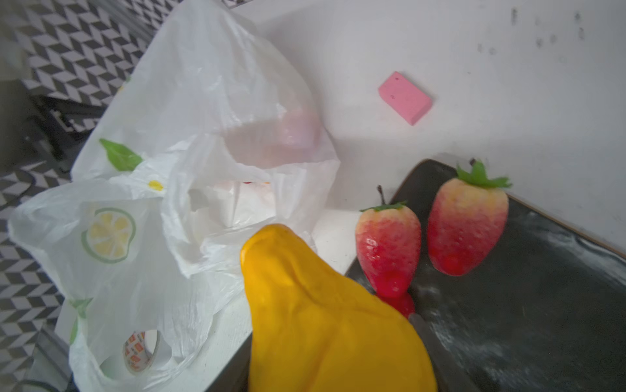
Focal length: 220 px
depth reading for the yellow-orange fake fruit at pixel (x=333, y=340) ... 6.3 centimeters
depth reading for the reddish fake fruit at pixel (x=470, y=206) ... 15.6 centimeters
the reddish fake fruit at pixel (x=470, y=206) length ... 7.6 centimeters
